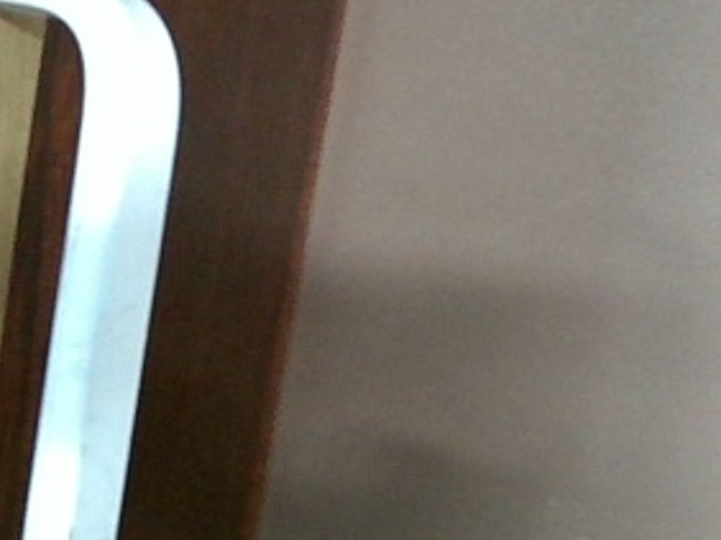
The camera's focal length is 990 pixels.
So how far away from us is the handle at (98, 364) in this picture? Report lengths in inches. 5 inches
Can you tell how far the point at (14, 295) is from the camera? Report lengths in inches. 6 inches
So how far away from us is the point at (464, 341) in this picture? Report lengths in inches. 11 inches
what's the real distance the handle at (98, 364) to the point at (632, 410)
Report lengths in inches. 6 inches
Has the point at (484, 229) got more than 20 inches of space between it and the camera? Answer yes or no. no
